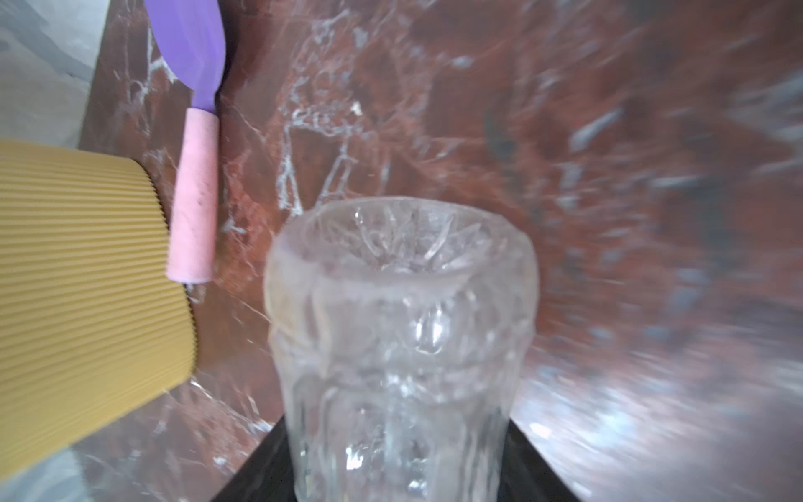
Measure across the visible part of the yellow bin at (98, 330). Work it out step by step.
Actual size: about 19.0 cm
Opposite edges: (97, 154), (97, 428)
Apparent size = 428 - 154 = 274 px
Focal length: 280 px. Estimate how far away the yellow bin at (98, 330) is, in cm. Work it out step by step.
Distance = focal length * actual size / apparent size = 280 * 19.0 / 274 = 19.4 cm
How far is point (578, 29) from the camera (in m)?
0.095
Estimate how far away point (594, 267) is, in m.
0.102
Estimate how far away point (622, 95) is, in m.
0.092
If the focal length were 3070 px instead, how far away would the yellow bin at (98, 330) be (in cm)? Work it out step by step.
Distance = focal length * actual size / apparent size = 3070 * 19.0 / 274 = 212.9 cm
